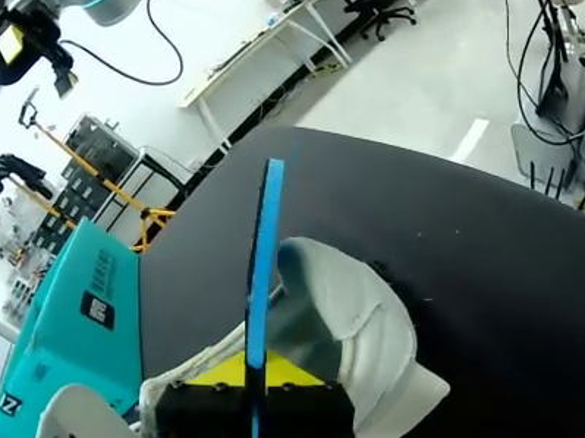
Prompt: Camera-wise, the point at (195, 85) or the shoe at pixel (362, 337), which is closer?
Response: shoe at pixel (362, 337)

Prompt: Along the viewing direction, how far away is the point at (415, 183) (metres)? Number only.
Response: 0.262

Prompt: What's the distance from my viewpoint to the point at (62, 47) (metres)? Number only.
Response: 0.268

